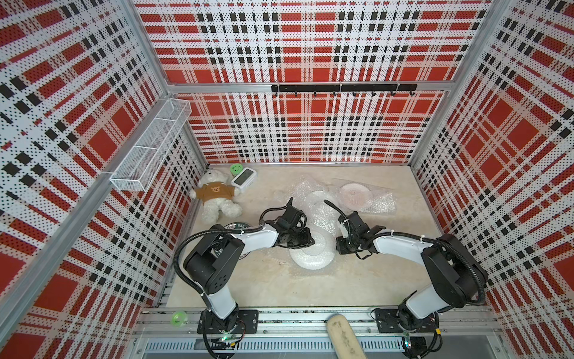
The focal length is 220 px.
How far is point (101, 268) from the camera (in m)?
0.623
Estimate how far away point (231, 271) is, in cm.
49.7
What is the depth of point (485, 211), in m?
0.791
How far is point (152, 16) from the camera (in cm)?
74.3
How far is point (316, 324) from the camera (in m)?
0.757
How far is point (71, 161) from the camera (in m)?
0.545
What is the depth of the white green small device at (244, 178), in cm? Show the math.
Opposite edges: (235, 187), (253, 169)
Actual size ≈ 13.2 cm
Apparent size = √((253 - 235)² + (187 - 169)²) = 25 px
Distance = focal length · actual size / apparent size = 220 · 13.2 / 25 = 116.2 cm
